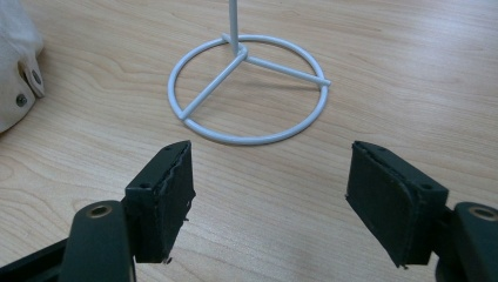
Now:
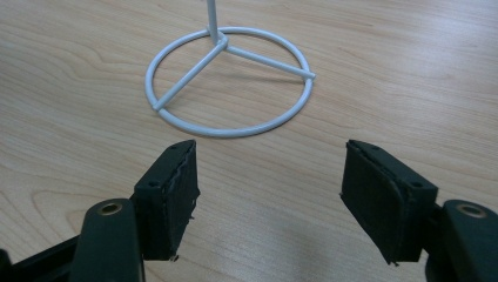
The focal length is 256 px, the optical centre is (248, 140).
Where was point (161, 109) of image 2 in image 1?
[187, 119]
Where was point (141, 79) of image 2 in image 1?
[163, 88]
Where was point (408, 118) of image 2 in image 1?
[420, 122]
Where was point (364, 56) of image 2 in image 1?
[375, 62]
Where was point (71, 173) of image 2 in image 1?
[106, 182]
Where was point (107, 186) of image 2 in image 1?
hidden
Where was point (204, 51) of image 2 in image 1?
[221, 59]
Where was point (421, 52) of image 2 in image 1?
[429, 56]
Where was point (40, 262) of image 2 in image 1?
on the gripper
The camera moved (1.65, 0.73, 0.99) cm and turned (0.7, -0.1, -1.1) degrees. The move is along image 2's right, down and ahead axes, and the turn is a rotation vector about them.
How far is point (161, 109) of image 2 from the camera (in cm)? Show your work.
Same point in image 1: (187, 119)
Lens distortion: small
With the camera's turn undone = (187, 119) rotated by (-0.7, 0.1, 1.1) degrees = (188, 121)
Disparity in x = 188 - 161 = 27 px
Pixels from centre = 188 - 248 = -60 px
Depth = (focal length * move right - pixels from centre * move ahead) / disparity = (256 * 1.65 - (-60) * 0.99) / 27 = (422.4 - (-59.4)) / 27 = 481.8 / 27 = 17.8 cm
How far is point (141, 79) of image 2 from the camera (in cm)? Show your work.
Same point in image 1: (163, 88)
Lens distortion: small
With the camera's turn undone = (163, 88) rotated by (-0.7, 0.1, 1.1) degrees = (165, 90)
Disparity in x = 165 - 141 = 24 px
Pixels from centre = 165 - 248 = -83 px
Depth = (focal length * move right - pixels from centre * move ahead) / disparity = (256 * 1.65 - (-83) * 0.99) / 24 = (422.4 - (-82.17)) / 24 = 504.57 / 24 = 21.0 cm
